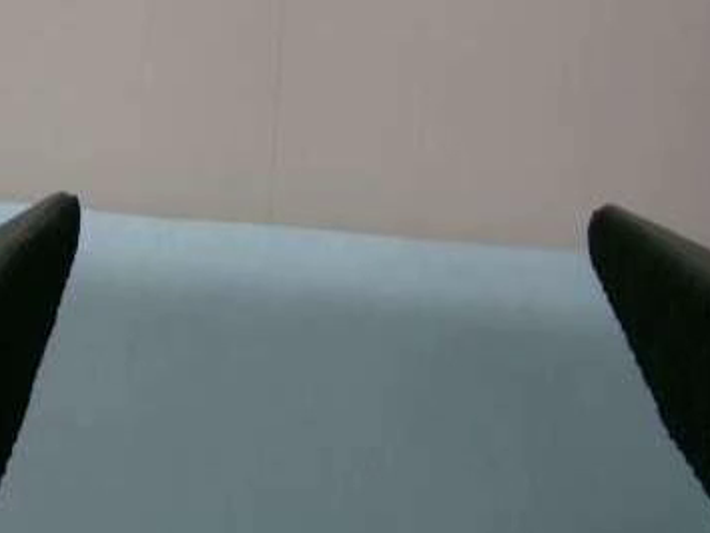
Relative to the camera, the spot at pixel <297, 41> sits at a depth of 63.4 centimetres.
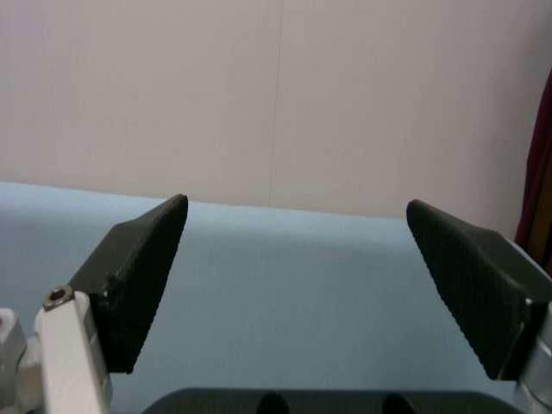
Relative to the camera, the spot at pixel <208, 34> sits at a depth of 62.5 centimetres.
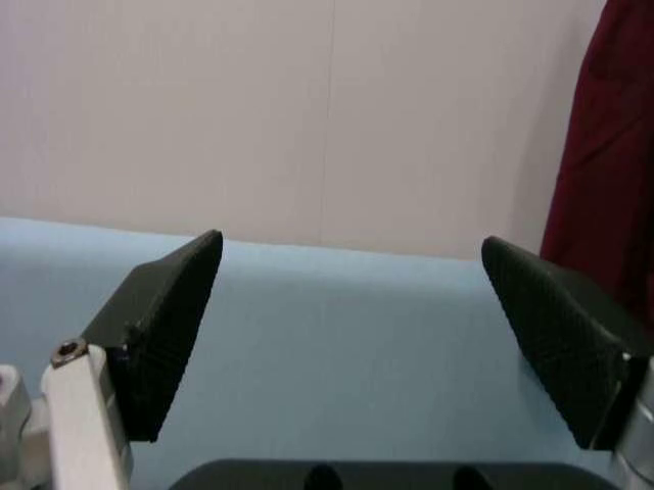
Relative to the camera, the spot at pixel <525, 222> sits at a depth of 75.9 centimetres.
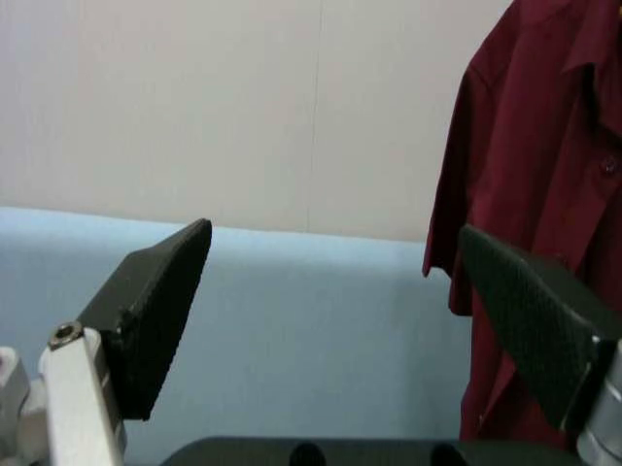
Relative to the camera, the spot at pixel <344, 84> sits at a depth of 70.1 centimetres.
